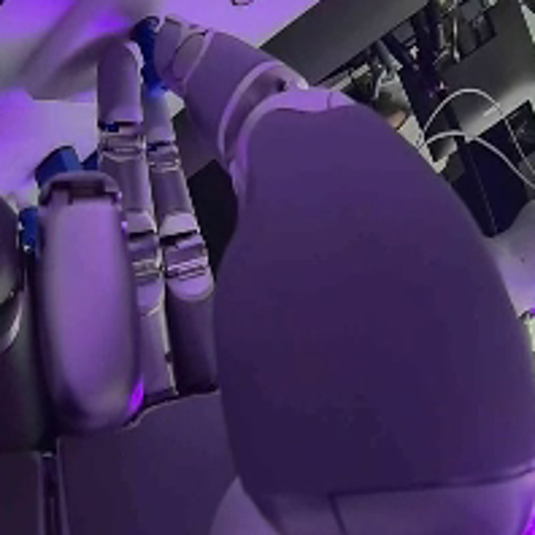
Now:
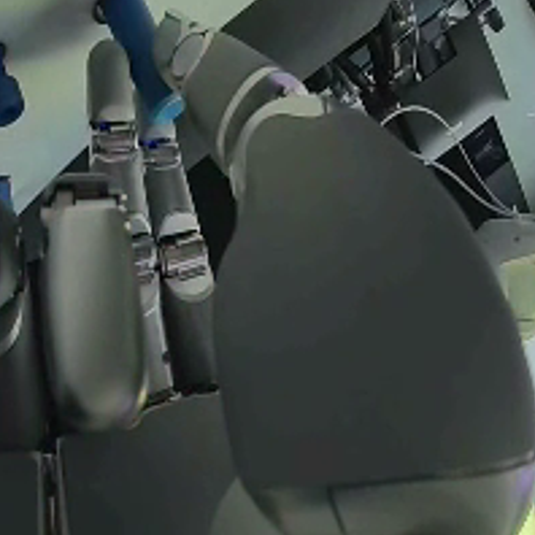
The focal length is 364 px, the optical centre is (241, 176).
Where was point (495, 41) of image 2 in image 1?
[533, 23]
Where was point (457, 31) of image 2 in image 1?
[497, 11]
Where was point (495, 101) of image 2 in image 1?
[532, 83]
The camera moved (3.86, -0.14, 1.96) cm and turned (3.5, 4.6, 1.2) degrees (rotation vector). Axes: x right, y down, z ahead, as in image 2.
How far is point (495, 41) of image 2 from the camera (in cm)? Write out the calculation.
Match in image 1: (533, 23)
Lens distortion: too large to triangulate
Depth by eye ≈ 242.1 cm
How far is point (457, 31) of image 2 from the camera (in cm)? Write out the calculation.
Match in image 1: (497, 11)
Lens distortion: too large to triangulate
Depth by eye ≈ 125.9 cm
